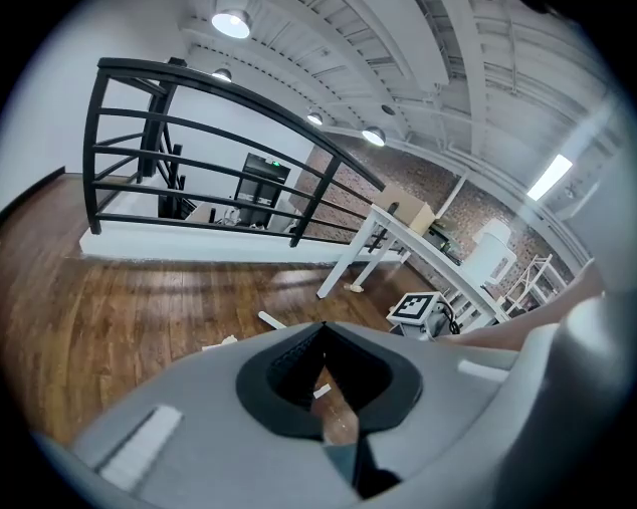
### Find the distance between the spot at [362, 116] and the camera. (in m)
approx. 3.669 m

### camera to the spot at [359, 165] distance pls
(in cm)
approx. 107.7 cm

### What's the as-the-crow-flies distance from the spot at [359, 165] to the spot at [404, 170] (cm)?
approx. 324.3 cm

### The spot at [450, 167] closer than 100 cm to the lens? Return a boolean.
false

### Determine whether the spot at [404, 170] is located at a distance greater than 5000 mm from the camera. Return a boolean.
false

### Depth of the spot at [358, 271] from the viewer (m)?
approx. 1.835 m

